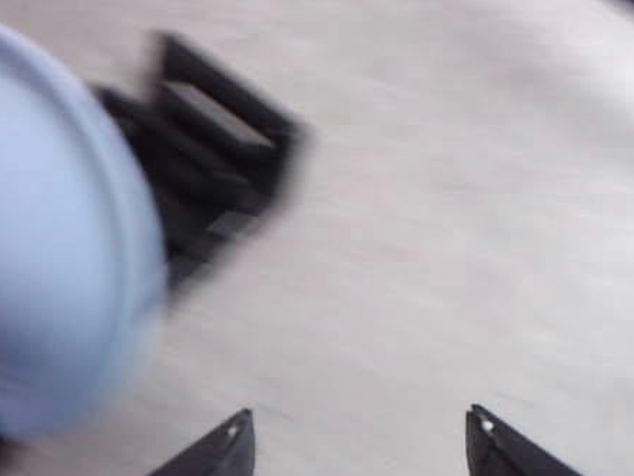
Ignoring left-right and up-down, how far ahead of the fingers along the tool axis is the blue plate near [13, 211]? 17.4 cm
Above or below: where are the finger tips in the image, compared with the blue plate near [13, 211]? below
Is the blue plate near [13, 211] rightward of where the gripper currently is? no
